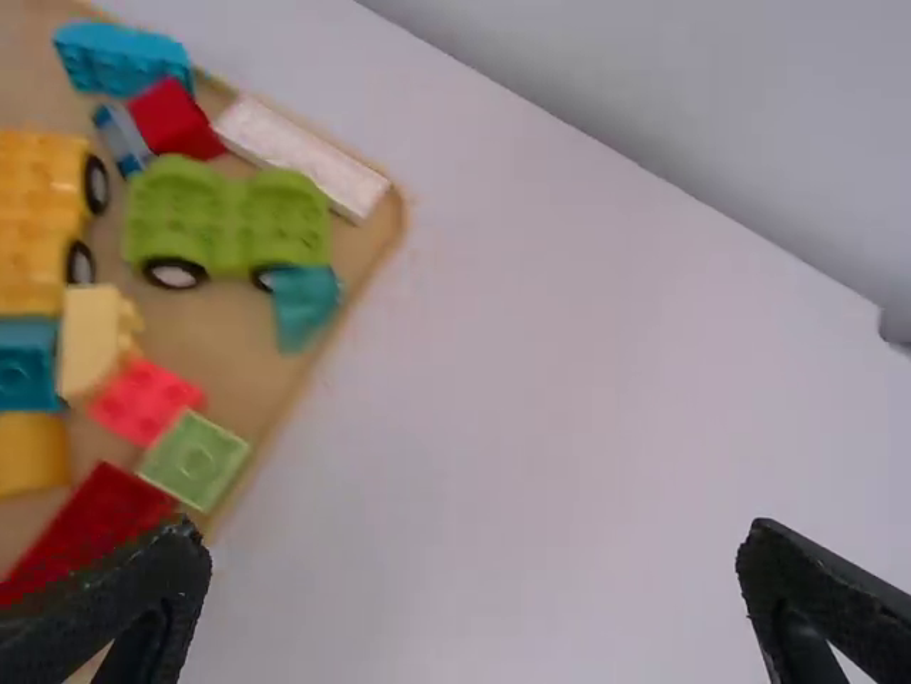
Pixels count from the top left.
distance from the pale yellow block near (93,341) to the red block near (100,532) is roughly 8 centimetres
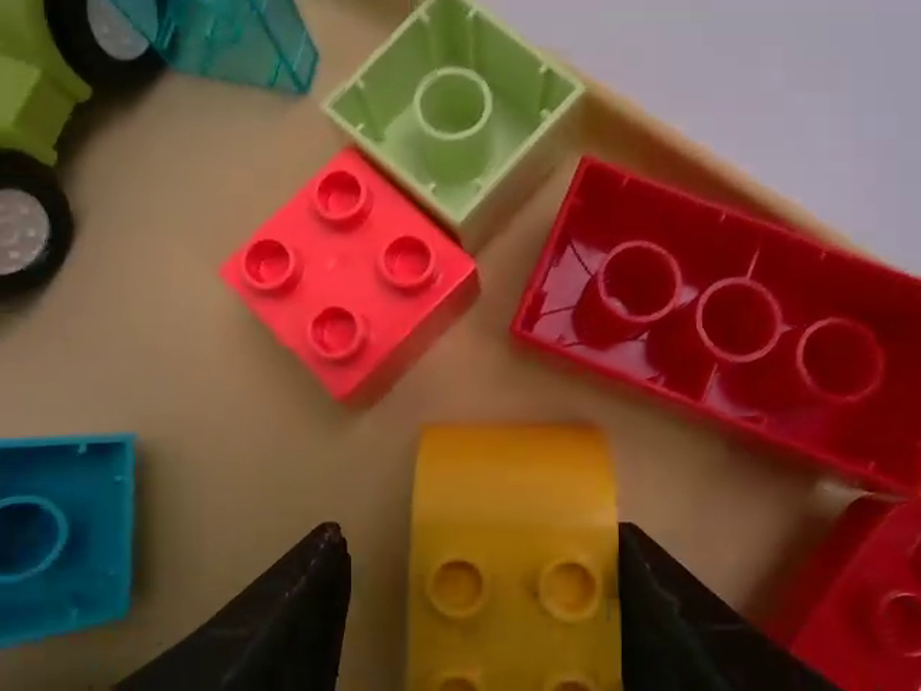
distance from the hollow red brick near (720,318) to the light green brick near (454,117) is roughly 6 centimetres
